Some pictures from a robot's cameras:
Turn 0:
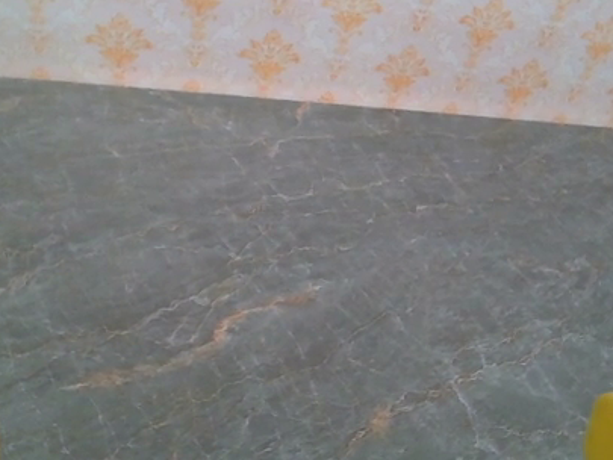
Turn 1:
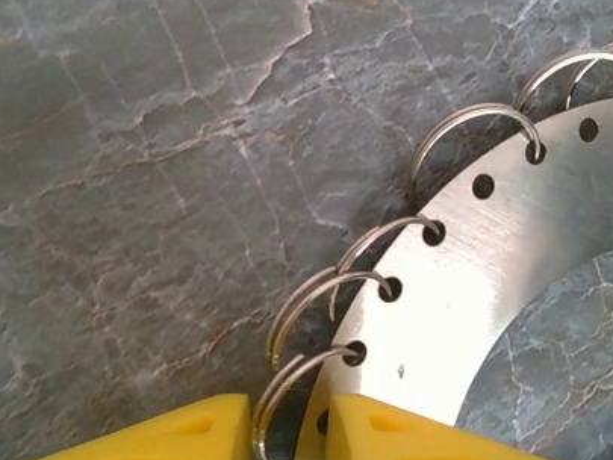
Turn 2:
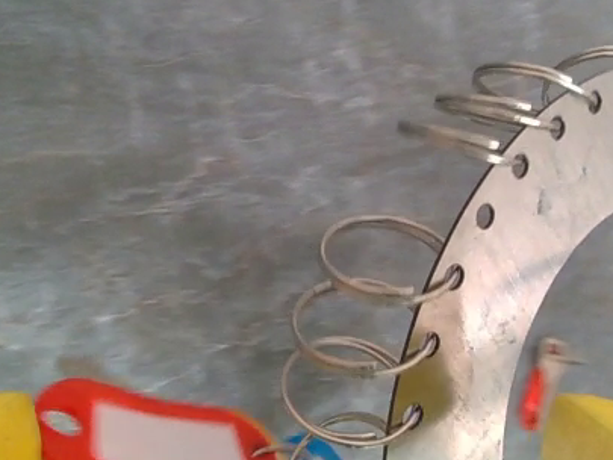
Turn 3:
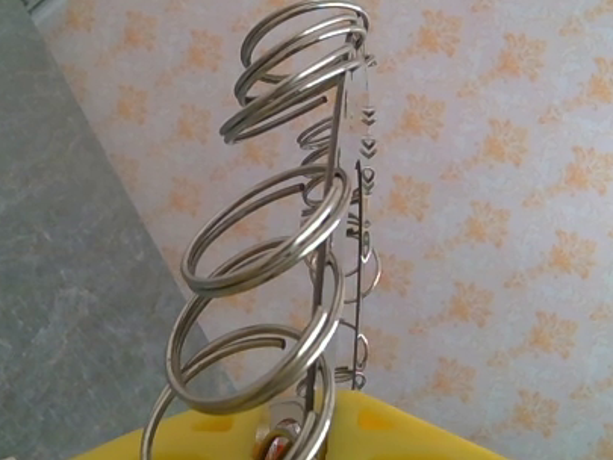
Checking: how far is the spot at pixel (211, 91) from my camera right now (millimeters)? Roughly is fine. 737 mm
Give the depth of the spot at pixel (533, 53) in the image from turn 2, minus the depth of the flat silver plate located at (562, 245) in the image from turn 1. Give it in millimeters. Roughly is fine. 229 mm
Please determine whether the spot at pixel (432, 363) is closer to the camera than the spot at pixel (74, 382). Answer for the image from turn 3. no
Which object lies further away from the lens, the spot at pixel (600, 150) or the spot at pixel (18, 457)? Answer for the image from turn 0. the spot at pixel (600, 150)
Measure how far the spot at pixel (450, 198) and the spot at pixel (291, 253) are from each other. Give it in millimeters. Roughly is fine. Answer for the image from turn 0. 173 mm
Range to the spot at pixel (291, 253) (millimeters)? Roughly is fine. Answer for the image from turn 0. 450 mm
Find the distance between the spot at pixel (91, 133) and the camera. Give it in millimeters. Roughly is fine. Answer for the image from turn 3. 713 mm
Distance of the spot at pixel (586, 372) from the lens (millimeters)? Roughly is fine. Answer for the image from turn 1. 125 mm
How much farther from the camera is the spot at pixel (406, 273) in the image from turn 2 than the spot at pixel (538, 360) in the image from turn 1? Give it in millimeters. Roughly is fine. 152 mm
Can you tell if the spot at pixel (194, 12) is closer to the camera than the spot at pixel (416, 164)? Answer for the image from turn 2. yes
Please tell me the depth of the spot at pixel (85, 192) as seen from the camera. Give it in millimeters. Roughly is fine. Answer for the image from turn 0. 447 mm
